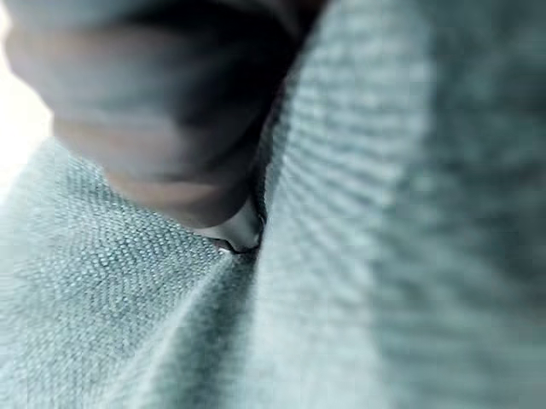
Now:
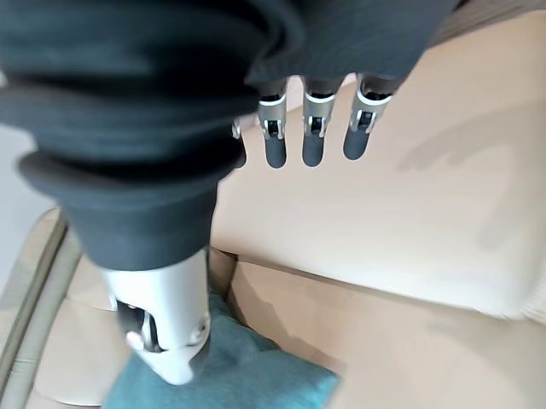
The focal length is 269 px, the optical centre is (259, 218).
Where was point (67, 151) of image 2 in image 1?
moved
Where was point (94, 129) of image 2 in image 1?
moved
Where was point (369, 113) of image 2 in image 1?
moved
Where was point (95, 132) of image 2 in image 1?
moved
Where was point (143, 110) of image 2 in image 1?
moved
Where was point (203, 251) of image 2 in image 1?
on the gripper
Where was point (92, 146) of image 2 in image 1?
moved
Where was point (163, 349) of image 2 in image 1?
on the gripper
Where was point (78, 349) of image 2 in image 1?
out of view
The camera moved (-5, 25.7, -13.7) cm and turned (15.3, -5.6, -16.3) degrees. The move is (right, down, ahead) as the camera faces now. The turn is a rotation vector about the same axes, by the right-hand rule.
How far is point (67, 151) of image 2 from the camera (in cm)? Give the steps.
Match in image 1: it moved, so can't triangulate
Estimated depth ≈ 4.6 cm
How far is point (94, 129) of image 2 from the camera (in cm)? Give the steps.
Match in image 1: it moved, so can't triangulate
Estimated depth ≈ 4.3 cm
